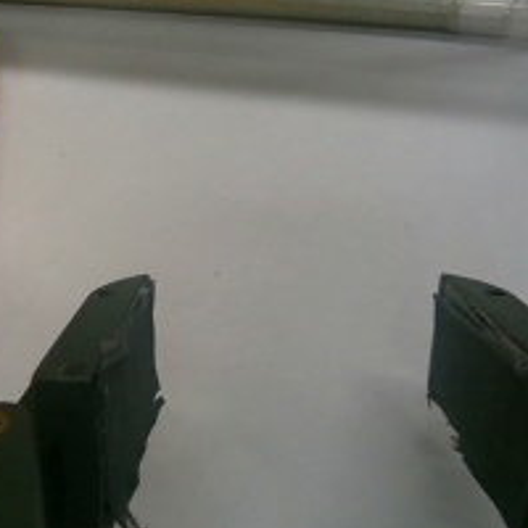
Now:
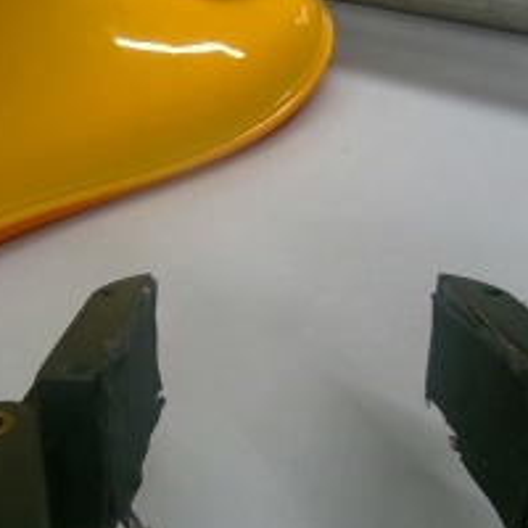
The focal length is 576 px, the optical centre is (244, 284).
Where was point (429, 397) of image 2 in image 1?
on the gripper
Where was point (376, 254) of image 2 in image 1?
[87, 254]
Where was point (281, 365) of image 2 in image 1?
out of view
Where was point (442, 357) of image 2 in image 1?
on the gripper
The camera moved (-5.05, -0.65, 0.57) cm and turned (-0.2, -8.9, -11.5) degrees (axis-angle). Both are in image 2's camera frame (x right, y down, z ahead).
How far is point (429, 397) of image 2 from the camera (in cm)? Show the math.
Same point in image 1: it moves with the camera, so can't triangulate
Depth by eye ≈ 12.2 cm
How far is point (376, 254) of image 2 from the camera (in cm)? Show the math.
Same point in image 1: (87, 254)
Lens distortion: small
Corrected for the turn = (87, 254) rotated by (0.2, 8.9, 11.5) degrees = (188, 232)
Shift in x = 188 - 376 = -188 px
Pixels from centre = 188 - 244 = -56 px
Depth = (focal length · move right - pixels from centre · move ahead) / shift = (576 · (-5.05) - (-56) · 0.57) / (-188) = (-2908.8 - (-31.92)) / (-188) = -2876.88 / (-188) = 15.3 cm
